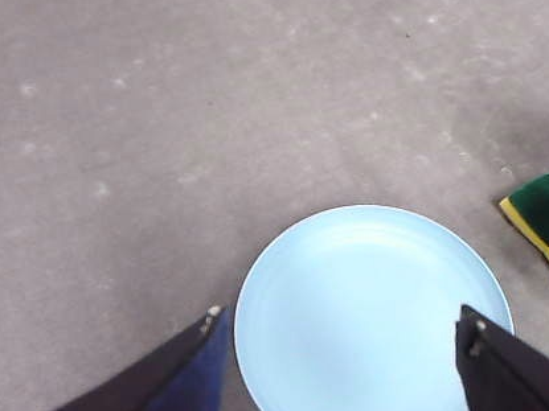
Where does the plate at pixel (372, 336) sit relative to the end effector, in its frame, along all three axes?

2.3 centimetres right, 17.7 centimetres down and 27.1 centimetres forward

